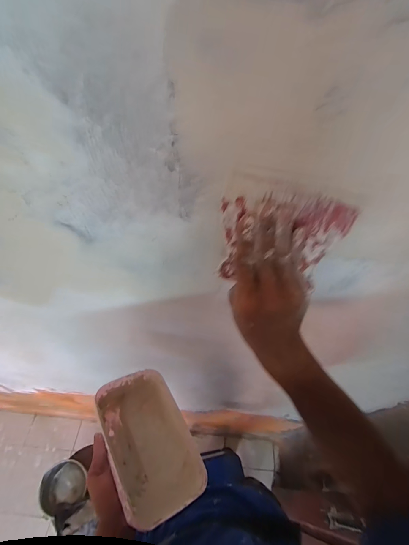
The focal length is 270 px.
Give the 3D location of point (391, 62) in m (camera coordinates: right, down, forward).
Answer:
(0.112, -0.126, 0.161)

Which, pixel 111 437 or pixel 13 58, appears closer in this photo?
pixel 13 58

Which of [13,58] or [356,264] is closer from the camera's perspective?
[13,58]

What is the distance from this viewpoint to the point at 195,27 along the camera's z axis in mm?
154

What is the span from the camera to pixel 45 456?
5.240 ft

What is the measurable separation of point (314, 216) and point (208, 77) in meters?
0.145

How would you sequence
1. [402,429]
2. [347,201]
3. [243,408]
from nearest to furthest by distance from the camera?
[347,201] → [402,429] → [243,408]

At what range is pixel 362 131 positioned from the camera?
0.195 m

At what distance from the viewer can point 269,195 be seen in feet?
0.784

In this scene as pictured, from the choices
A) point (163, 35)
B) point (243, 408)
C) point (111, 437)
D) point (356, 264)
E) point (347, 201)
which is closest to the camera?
point (163, 35)

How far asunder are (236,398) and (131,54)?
37.22 inches

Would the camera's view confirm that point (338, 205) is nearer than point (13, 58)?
No

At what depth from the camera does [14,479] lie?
152.8cm

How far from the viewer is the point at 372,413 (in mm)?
838

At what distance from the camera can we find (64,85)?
0.180 m

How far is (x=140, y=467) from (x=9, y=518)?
1.739 m

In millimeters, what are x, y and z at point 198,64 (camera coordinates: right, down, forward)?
(-4, -130, 169)

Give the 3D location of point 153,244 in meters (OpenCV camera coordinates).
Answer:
(-0.059, -0.032, 0.309)

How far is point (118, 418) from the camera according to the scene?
0.445 metres

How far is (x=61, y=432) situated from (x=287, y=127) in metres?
2.023

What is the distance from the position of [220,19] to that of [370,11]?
3.16 inches

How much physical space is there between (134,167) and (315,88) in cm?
14.5

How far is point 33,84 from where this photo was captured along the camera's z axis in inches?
7.12
